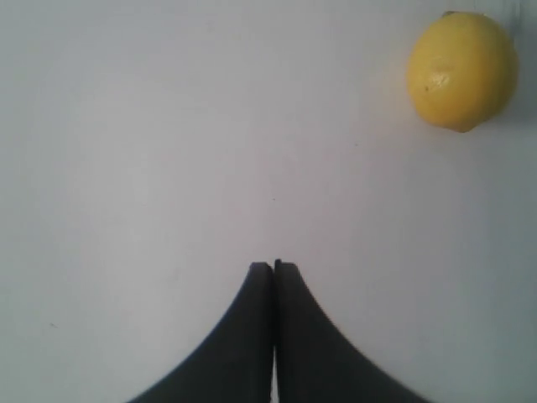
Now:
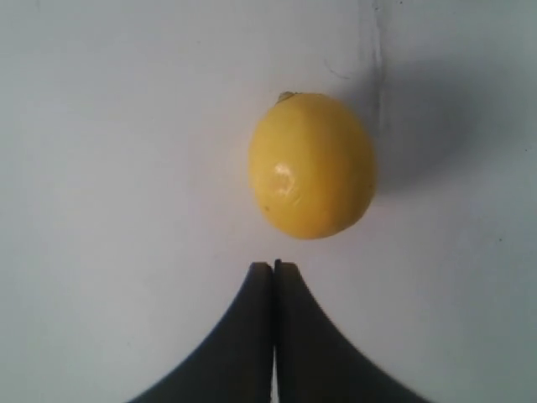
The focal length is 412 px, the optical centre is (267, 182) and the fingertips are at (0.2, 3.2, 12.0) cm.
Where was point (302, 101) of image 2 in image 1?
[467, 14]
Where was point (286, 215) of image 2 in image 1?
[444, 96]
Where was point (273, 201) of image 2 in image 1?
[434, 83]
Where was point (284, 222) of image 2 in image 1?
[439, 104]
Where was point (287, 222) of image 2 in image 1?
[442, 104]
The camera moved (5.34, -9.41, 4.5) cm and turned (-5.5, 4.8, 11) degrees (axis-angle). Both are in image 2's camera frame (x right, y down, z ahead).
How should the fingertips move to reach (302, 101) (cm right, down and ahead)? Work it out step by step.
Match in image 1: (467, 14)
Lens distortion: small
Without the rotation = (467, 14) rotated by (5.5, -4.8, -11) degrees = (395, -60)
Parallax in y = -60 - 101 = -161 px
Pixels from centre = -60 - 182 = -242 px
Depth = (focal length × move down - pixels from centre × move ahead) / parallax = (412 × (-9.41) - (-242) × 4.5) / (-161) = (-3876.92 - (-1089)) / (-161) = -2787.92 / (-161) = 17.3 cm
Right of the camera = (x - centre x) × depth / focal length = (302 - 267) × 17.3 / 412 = 1.5 cm
Down from the camera = (y - centre y) × depth / focal length = (101 - 182) × 17.3 / 412 = -3.4 cm
From the fingertips = (right, down, depth) - fingertips = (1.5, -3.4, 17.3) - (0.2, 3.2, 12.0) = (1.3, -6.6, 5.3) cm
Would the fingertips close on that exact spot? no
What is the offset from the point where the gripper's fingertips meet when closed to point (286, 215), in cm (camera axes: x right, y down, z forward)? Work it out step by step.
Match in image 1: (444, 96)
Lens distortion: small
Without the rotation = (444, 96) rotated by (5.5, -4.8, -11) degrees = (386, 28)
Parallax in y = 28 - 215 = -187 px
Pixels from centre = 28 - 182 = -154 px
Depth = (focal length × move down - pixels from centre × move ahead) / parallax = (412 × (-9.41) - (-154) × 4.5) / (-187) = (-3876.92 - (-693)) / (-187) = -3183.92 / (-187) = 17.0 cm
Right of the camera = (x - centre x) × depth / focal length = (286 - 267) × 17.0 / 412 = 0.8 cm
Down from the camera = (y - centre y) × depth / focal length = (215 - 182) × 17.0 / 412 = 1.4 cm
From the fingertips = (right, down, depth) - fingertips = (0.8, 1.4, 17.0) - (0.2, 3.2, 12.0) = (0.6, -1.8, 5.0) cm
Would the fingertips close on that exact spot? no
